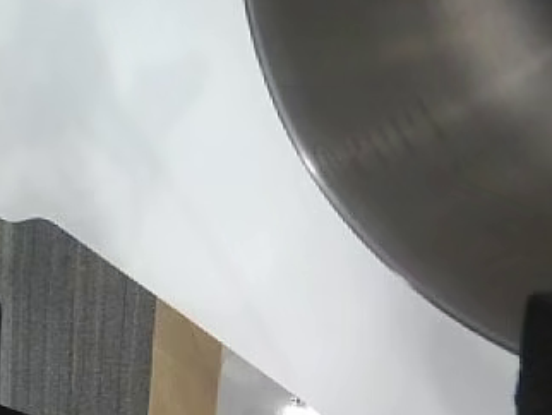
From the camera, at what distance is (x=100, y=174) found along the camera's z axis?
0.438 m

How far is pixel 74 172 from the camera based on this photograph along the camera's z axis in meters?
0.450

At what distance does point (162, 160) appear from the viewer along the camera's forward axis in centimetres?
40.9

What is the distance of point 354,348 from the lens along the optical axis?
1.175ft

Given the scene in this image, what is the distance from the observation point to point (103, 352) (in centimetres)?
171.0

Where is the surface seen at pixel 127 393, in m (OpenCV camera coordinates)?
(-0.281, 0.351, 1.680)

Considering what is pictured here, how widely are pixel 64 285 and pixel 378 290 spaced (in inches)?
58.66

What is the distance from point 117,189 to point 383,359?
0.521ft

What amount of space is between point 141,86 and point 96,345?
137.8 centimetres

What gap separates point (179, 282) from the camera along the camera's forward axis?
412 mm

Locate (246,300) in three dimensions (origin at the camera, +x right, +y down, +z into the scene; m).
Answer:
(-0.013, 0.041, 0.389)

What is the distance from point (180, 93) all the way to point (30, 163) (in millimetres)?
121

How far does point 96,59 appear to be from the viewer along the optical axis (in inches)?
16.81

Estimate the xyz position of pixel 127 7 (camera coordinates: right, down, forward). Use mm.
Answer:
(-70, -95, 408)

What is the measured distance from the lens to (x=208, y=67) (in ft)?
1.257

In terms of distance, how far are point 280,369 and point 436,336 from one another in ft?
0.251

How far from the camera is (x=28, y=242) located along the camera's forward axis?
5.954 ft

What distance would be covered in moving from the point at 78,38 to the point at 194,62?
0.081 meters
